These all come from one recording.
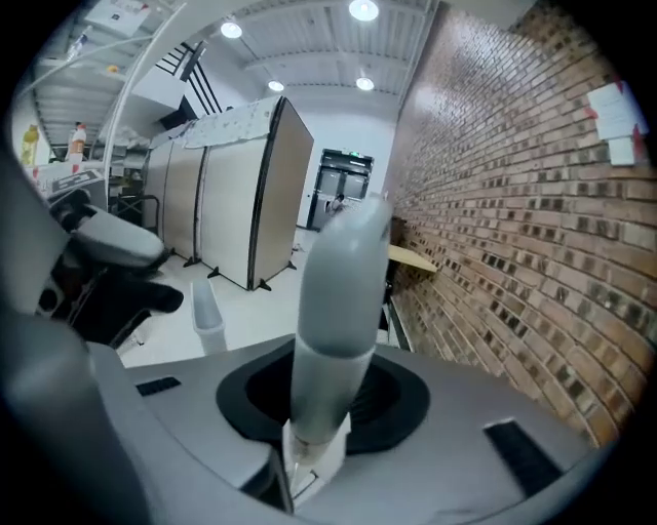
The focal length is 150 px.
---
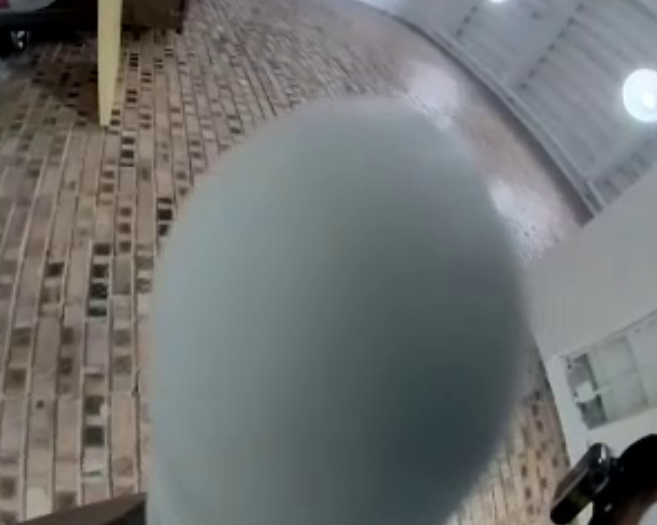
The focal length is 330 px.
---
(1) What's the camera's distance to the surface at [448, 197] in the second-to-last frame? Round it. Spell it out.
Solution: Ninety-nine centimetres.
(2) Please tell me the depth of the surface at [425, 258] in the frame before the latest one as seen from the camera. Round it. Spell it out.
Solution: One hundred eighteen centimetres.
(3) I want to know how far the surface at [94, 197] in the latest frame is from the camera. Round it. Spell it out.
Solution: Seventy-nine centimetres.
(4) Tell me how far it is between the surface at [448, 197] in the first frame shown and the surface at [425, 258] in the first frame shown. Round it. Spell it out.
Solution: Fifty-four centimetres.
